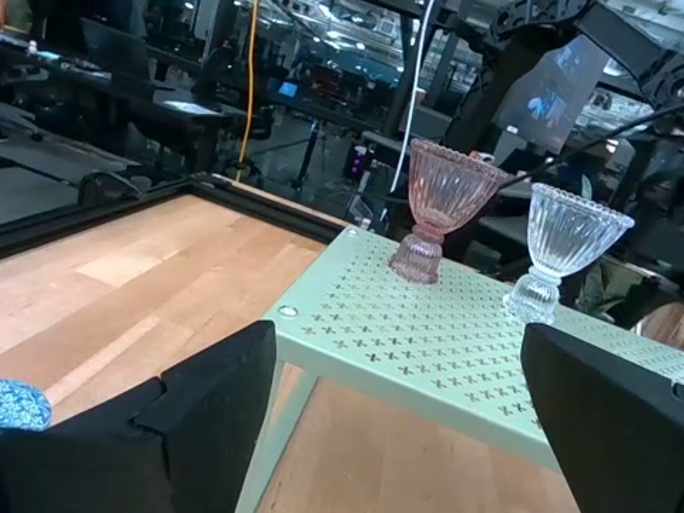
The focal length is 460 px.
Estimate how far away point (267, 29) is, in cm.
290.0
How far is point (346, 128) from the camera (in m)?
2.91
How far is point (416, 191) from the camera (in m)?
0.31
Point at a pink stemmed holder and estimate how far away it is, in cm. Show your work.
Pixel: (453, 183)
Opposite edges: (411, 281), (460, 155)
Size in pixels = sqrt((460 - 411)^2 + (281 - 155)^2) = 135 px
Actual size ≈ 9.2 cm
Depth = focal length * actual size / size in pixels = 460 * 9.2 / 135 = 31.3 cm
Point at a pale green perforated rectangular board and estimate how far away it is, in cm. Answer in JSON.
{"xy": [418, 342], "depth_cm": 24.0}
